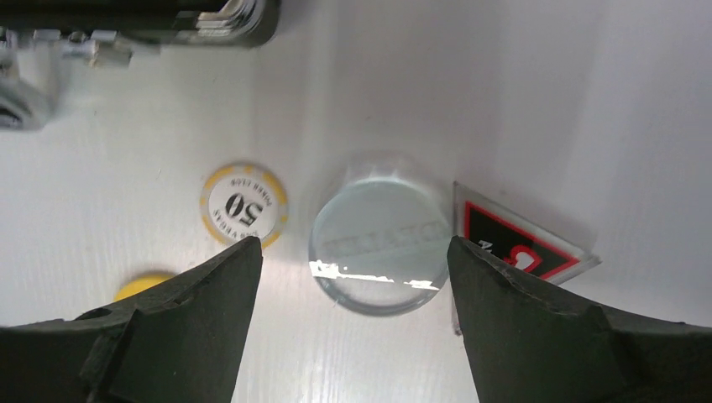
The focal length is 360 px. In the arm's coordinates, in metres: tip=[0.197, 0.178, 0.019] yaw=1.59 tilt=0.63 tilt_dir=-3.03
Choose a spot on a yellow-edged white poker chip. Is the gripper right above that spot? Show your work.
Yellow-edged white poker chip: at (243, 197)
Spot straight below the gripper: (357, 230)
Error right in the picture ≈ -0.052 m
Error up in the picture ≈ 0.014 m
Picture right, in the arm's axes = (cos(yaw), sin(yaw)) = (cos(1.59), sin(1.59)) = (-0.019, 1.000)
Picture up, in the arm's axes = (-sin(yaw), cos(yaw)) = (-1.000, -0.019)
Move = error right * picture right + error up * picture up = -0.052 * (-0.019, 1.000) + 0.014 * (-1.000, -0.019) = (-0.013, -0.052) m
Target = tip + move = (0.197, 0.178) + (-0.013, -0.052) = (0.184, 0.126) m
Length of the move = sqrt((-0.013)^2 + (-0.052)^2) = 0.054 m
Lined up (within 0.02 m)? 0.054 >= 0.02, so no
